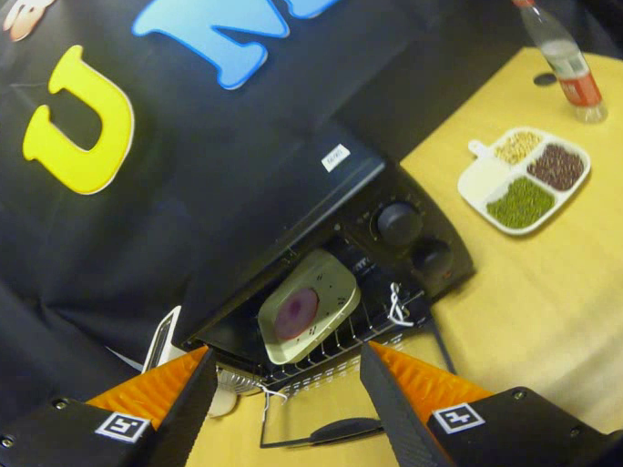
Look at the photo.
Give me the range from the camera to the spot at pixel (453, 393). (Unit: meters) About 0.085 meters
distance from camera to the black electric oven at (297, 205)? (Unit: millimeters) About 284 millimeters
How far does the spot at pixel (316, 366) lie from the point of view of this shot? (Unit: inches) About 13.1 inches
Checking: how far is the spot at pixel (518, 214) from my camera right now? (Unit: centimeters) About 26.6 centimeters
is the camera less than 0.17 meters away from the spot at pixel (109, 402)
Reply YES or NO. YES
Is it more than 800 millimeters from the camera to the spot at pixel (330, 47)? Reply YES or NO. NO
